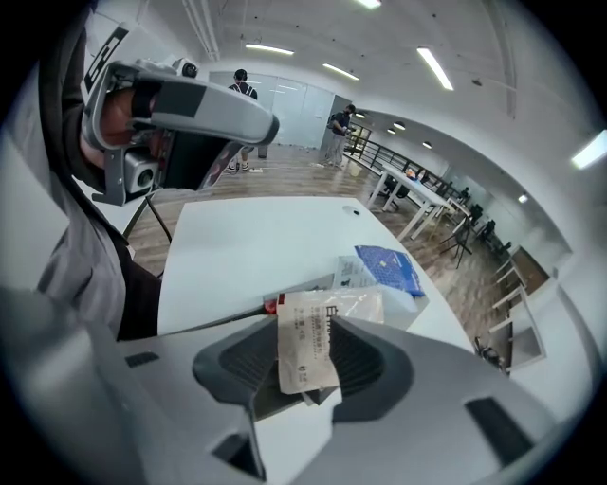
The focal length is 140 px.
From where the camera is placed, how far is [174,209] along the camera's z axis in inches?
50.45

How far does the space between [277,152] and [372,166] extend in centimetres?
340.8

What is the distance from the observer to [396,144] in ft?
13.474

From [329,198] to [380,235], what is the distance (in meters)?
0.212

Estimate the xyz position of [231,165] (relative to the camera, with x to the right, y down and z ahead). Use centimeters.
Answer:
(-138.7, -153.4, 236.6)

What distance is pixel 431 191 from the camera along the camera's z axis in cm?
160.3

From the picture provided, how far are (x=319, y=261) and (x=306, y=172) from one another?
9.713 ft

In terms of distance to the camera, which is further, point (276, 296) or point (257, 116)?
point (276, 296)

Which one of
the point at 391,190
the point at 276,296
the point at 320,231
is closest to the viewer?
the point at 276,296

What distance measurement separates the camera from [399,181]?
155.9cm

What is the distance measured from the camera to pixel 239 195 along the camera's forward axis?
1.743 m

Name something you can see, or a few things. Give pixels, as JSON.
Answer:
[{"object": "white packet", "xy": [308, 346]}]

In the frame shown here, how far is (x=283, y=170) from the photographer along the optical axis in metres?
2.626

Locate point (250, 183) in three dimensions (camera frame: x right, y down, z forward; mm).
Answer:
(-823, -955, 2028)

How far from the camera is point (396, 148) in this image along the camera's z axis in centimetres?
418.4

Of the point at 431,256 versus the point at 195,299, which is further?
the point at 431,256

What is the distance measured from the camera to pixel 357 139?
4.463 metres

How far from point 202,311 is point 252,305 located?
75mm
